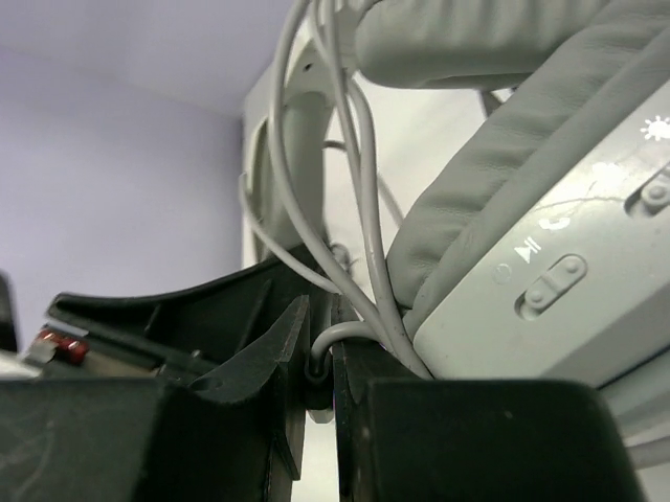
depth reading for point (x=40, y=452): 0.031 m
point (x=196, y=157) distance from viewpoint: 0.785 m
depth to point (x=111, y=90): 0.729 m
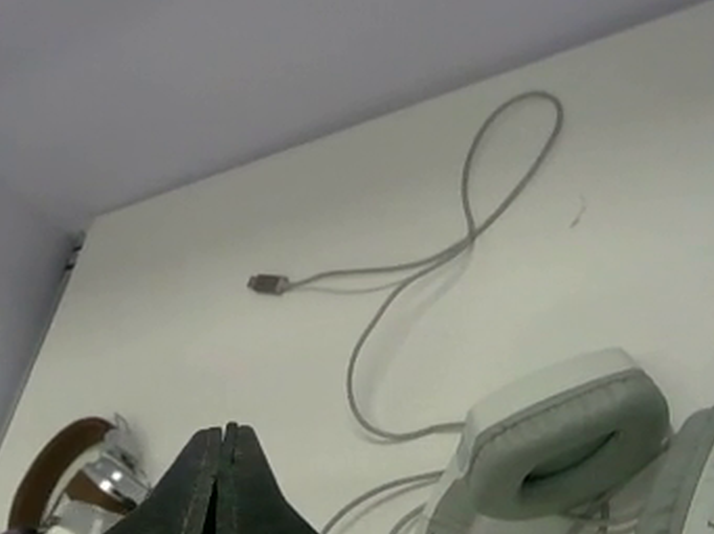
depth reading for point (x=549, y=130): 0.685 m
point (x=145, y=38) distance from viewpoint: 0.806 m
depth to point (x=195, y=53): 0.812 m
